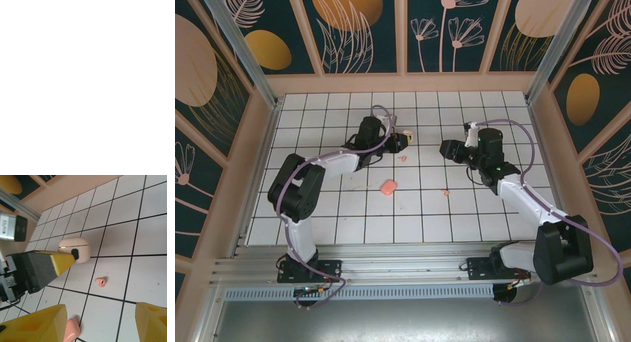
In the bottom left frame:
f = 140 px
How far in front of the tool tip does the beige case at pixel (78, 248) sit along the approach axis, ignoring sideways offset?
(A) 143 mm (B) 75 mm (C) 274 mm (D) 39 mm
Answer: A
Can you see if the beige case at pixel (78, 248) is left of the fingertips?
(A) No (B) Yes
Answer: B
